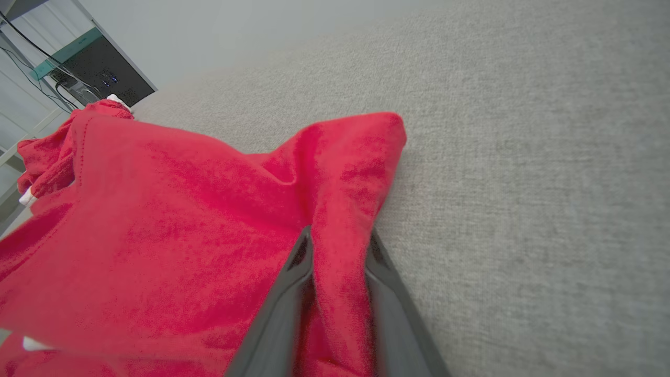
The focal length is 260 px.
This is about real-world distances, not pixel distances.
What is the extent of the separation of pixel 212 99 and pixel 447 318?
0.288 m

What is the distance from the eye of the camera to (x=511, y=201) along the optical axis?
0.089 metres

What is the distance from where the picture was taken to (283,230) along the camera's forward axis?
0.344ft

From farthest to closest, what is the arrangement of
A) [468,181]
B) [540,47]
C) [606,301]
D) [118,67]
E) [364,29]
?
1. [118,67]
2. [364,29]
3. [540,47]
4. [468,181]
5. [606,301]

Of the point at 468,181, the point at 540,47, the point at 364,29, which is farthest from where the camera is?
the point at 364,29

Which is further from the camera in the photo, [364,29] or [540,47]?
[364,29]

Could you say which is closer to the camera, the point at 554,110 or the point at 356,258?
the point at 356,258

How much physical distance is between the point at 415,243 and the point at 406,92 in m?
0.095

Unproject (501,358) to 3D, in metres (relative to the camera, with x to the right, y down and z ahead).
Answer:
(0.044, 0.040, 0.067)

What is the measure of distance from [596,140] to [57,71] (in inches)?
66.55

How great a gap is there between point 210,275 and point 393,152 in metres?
0.083

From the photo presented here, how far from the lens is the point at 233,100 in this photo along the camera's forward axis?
239mm

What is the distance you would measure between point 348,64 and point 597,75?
0.147 meters

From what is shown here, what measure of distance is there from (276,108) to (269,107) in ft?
0.034

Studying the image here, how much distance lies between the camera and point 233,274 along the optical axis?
95mm

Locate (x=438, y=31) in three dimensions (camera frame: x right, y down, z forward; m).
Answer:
(0.074, -0.127, 0.183)

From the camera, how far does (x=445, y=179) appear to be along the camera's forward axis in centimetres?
10.3

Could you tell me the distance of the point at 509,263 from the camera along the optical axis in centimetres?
7.8

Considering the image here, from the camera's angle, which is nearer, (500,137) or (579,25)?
(500,137)

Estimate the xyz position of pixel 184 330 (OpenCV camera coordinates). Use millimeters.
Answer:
(-52, 42, 89)

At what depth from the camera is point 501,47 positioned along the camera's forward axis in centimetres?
14.3

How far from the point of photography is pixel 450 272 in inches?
3.27

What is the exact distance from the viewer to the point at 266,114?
7.54 inches
